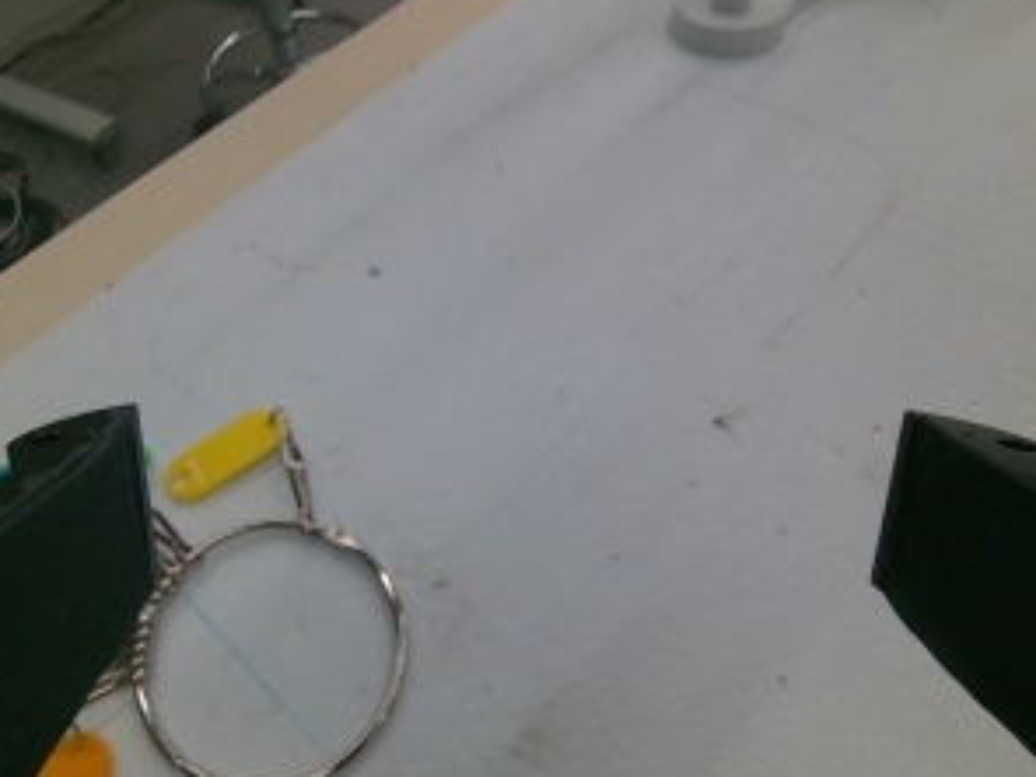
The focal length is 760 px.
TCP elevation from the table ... 14 centimeters
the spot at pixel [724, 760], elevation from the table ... 0 centimeters
